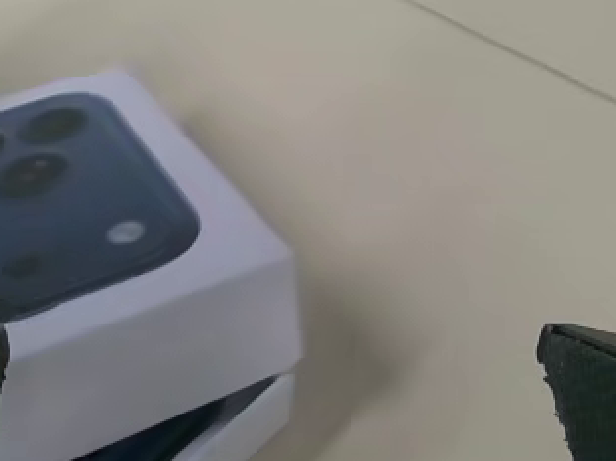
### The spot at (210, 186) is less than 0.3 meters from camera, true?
yes

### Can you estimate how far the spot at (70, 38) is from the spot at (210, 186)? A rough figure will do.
approx. 0.13 meters

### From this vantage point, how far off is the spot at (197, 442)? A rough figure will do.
approx. 0.14 meters

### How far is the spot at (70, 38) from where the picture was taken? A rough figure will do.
approx. 0.24 meters

